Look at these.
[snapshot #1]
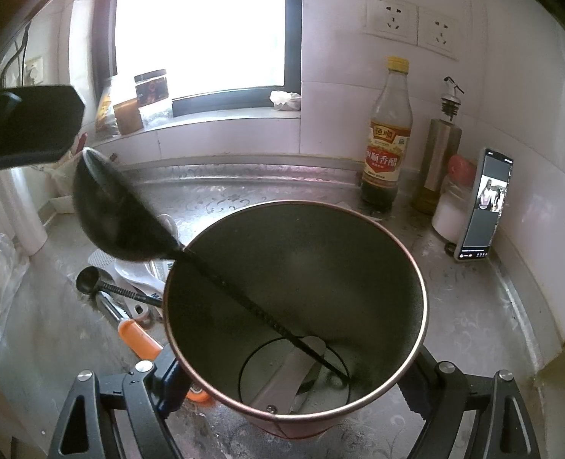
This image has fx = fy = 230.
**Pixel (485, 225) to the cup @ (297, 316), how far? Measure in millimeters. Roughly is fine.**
296

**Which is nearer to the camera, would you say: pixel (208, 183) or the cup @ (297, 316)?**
cup @ (297, 316)

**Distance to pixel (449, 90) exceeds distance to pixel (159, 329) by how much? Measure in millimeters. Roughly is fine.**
55

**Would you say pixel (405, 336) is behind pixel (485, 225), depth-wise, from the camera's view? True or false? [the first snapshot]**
false

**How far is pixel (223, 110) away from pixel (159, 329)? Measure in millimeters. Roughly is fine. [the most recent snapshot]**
450

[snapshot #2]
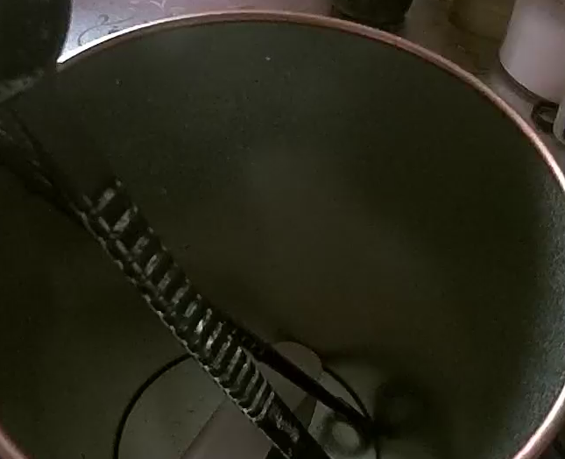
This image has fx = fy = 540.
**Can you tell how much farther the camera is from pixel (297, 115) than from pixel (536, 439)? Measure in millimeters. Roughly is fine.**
51

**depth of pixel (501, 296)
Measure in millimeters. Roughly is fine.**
103

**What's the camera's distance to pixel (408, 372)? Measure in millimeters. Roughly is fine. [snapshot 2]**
135

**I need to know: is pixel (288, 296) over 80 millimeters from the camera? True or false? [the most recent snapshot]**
true

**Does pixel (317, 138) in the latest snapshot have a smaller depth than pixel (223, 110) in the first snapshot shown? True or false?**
true

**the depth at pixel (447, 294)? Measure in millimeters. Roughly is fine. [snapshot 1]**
223

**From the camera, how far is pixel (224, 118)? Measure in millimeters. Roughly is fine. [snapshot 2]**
112

